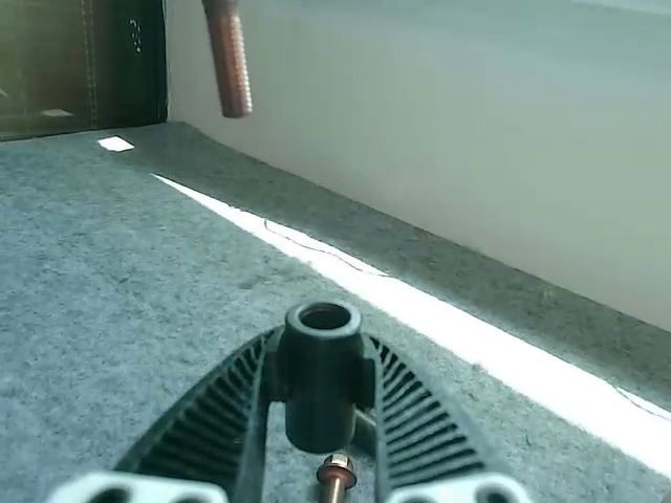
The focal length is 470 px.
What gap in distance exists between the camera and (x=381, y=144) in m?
0.541

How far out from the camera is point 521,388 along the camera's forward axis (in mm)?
328

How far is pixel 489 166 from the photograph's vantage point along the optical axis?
1.555ft

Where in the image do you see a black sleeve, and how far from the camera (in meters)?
[320,368], 0.107 meters

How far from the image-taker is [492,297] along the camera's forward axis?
1.404 ft

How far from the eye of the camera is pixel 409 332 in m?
0.364

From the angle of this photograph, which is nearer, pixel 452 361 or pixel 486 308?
pixel 452 361

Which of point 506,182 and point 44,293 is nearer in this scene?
point 44,293

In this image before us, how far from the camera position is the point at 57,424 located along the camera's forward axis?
250 millimetres

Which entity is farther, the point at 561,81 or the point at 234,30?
the point at 561,81

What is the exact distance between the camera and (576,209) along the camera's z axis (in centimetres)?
43.8

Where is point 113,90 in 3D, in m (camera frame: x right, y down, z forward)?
(-0.342, -0.236, 0.693)

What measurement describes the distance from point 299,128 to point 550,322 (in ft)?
1.245

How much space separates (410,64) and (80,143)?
0.435 metres

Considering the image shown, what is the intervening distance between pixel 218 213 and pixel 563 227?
34.4cm

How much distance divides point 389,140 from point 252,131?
224mm

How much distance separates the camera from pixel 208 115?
27.76 inches

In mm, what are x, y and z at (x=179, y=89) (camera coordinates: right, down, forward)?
(-257, -249, 727)
